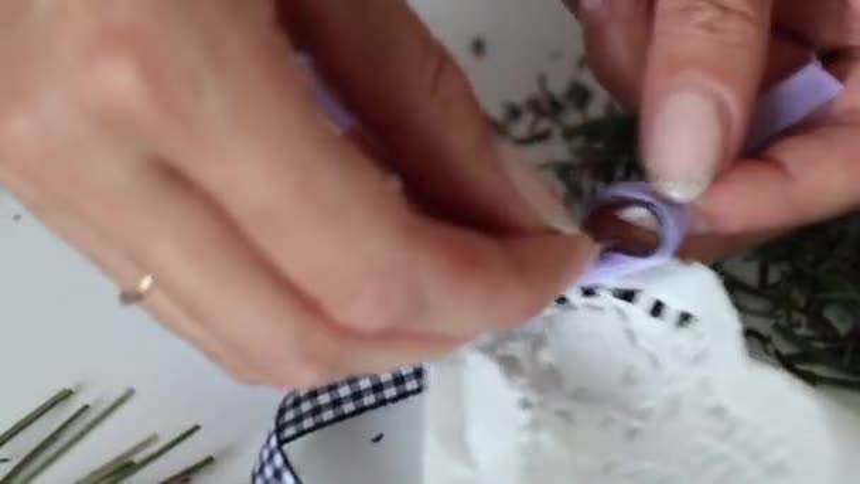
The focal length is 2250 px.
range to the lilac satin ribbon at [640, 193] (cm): 32.0
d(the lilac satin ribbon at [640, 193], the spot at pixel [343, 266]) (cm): 6.4
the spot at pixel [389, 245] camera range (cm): 27.1
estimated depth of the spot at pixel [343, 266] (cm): 27.1
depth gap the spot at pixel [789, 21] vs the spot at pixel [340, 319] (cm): 8.2
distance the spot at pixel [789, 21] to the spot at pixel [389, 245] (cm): 11.6
